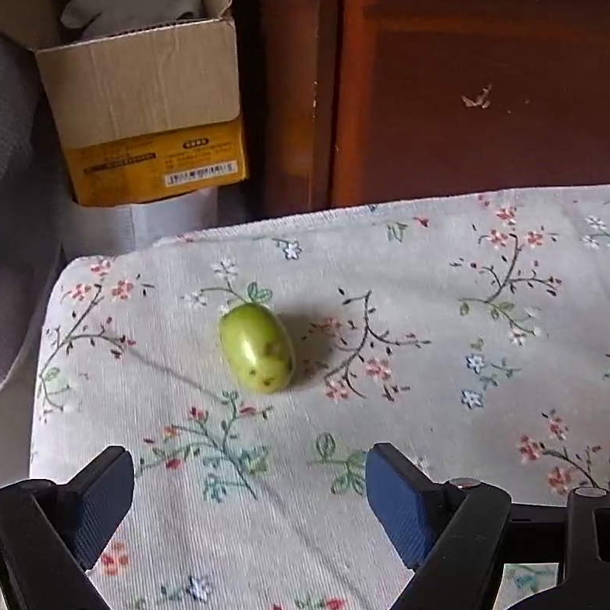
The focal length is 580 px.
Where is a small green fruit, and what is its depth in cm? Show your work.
Location: (256, 346)
Edge pixels: (236, 305), (279, 392)
Apparent size = √((279 - 236)² + (392 - 305)²) = 97 px
True size ≈ 3.6 cm
Distance from the camera = focal length · true size / apparent size = 580 · 3.6 / 97 = 21.5 cm
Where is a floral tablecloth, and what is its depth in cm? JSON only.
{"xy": [484, 325], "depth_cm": 23.9}
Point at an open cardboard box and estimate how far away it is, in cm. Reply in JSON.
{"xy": [143, 77], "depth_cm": 33.1}
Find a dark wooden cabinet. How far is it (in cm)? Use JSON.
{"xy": [561, 77], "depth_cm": 22.7}
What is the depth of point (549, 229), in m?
0.269
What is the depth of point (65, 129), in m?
0.343
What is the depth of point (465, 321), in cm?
24.2
